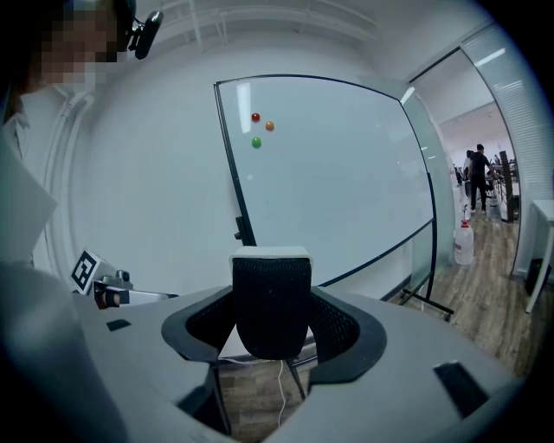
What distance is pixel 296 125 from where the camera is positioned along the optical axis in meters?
0.407

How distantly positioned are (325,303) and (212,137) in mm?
515

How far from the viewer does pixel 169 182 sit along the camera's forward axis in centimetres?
36.2

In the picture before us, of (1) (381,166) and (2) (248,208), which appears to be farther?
(1) (381,166)

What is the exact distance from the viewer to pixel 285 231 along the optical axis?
415 millimetres

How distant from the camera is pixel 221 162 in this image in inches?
15.08

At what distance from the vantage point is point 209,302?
7.1 cm

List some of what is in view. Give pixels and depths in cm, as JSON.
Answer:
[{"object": "whiteboard", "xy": [338, 174], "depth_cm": 43.7}]

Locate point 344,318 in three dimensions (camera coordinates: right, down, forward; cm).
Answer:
(3.6, 5.1, 5.4)

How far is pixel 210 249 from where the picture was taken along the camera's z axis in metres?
0.394

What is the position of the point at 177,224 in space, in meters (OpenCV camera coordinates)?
(-0.324, 0.009, 0.374)

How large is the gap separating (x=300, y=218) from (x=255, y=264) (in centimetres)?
34.8

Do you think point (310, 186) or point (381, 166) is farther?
point (381, 166)

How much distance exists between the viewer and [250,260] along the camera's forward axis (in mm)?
91

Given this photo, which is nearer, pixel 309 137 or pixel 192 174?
pixel 192 174

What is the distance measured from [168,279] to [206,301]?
0.494m

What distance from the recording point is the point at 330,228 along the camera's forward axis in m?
0.439
